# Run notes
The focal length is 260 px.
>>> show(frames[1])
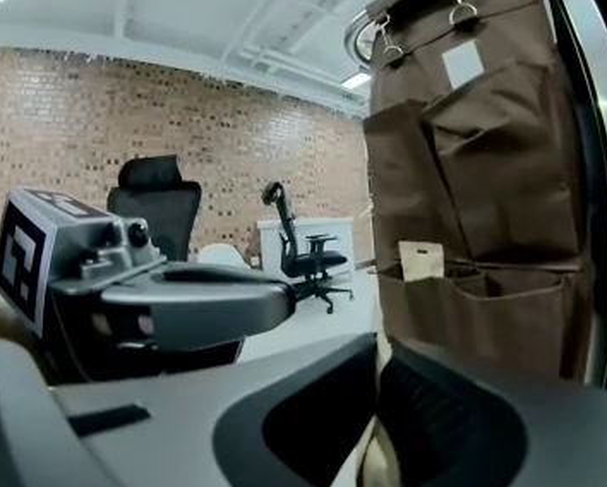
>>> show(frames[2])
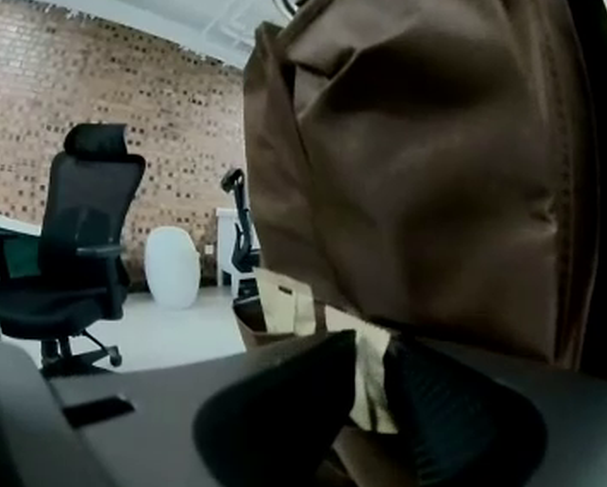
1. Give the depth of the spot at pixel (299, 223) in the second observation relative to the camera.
7.2 inches
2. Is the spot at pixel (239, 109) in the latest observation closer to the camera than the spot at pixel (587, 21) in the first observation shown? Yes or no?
no
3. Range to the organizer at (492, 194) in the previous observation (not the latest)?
7.0 inches
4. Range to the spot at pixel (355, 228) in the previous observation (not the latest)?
129.0 inches
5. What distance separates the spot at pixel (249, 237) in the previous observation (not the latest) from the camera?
114.0 inches
